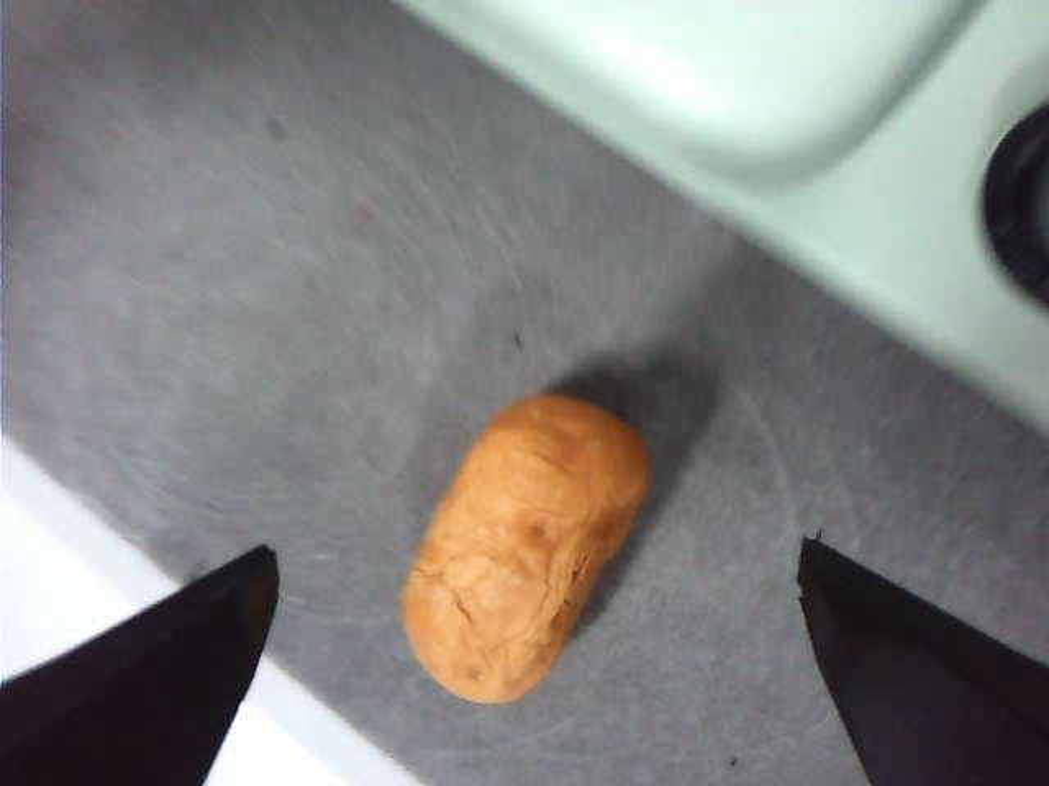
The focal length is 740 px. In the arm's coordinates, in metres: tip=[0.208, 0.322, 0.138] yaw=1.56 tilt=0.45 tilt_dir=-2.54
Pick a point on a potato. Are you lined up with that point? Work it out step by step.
Potato: pixel (525, 565)
Spot straight below the gripper: (608, 507)
Error right in the image: about -0.021 m
Error up in the image: about -0.015 m
Image right, in the arm's axes = (cos(yaw), sin(yaw)) = (cos(1.56), sin(1.56)) = (0.011, 1.000)
Image up, in the arm's axes = (-sin(yaw), cos(yaw)) = (-1.000, 0.011)
Move = error right * image right + error up * image up = -0.021 * (0.011, 1.000) + (-0.015) * (-1.000, 0.011) = (0.015, -0.021) m
Target = tip + move = (0.208, 0.322) + (0.015, -0.021) = (0.223, 0.301) m
Distance to move = sqrt(0.015^2 + (-0.021)^2) = 0.026 m
Lined up (within 0.02 m)? 0.026 >= 0.02, so no
